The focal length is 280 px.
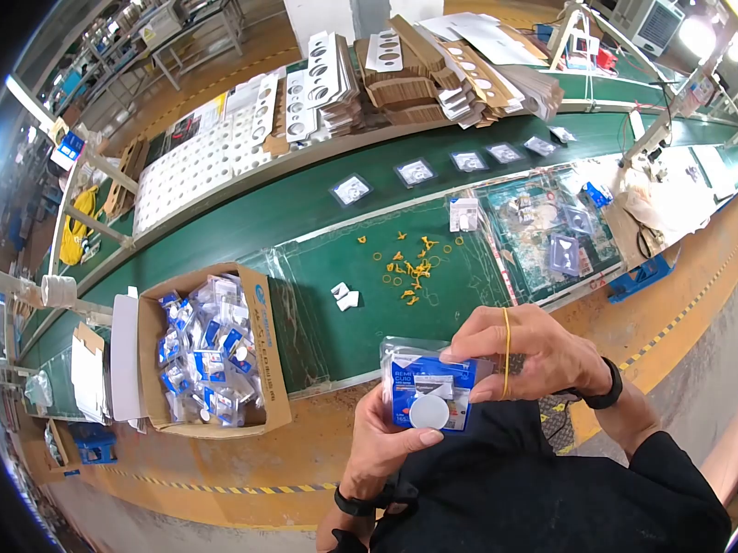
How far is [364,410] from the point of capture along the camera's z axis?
0.861 feet

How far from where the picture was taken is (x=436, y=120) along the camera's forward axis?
0.700 metres

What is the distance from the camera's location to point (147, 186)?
2.970ft

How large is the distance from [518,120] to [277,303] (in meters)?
0.960

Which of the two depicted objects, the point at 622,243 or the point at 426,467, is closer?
the point at 426,467

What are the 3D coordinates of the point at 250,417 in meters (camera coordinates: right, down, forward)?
(-0.303, 0.352, 0.604)

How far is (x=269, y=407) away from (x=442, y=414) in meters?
0.440

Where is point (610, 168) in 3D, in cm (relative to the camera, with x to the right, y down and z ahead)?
(85.8, -39.1, 68.3)

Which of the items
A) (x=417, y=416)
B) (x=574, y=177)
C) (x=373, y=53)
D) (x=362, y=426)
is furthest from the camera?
(x=574, y=177)

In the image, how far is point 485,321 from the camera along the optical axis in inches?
8.56

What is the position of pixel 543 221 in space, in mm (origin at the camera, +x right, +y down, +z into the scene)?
(498, -158, 694)

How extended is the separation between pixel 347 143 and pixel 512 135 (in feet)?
1.801

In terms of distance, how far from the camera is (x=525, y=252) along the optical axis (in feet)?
2.253

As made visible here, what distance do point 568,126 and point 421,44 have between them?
25.05 inches

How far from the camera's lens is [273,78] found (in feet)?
2.997

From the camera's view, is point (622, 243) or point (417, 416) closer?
point (417, 416)

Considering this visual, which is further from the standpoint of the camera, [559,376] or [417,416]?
[417,416]

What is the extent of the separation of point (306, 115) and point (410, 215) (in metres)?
0.511

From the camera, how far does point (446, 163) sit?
0.762m

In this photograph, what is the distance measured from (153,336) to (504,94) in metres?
1.240

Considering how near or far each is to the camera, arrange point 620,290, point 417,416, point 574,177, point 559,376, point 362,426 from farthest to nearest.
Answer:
point 620,290 > point 574,177 > point 362,426 > point 417,416 > point 559,376

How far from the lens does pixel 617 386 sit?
20.2 cm

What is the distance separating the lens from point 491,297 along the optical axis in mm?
668
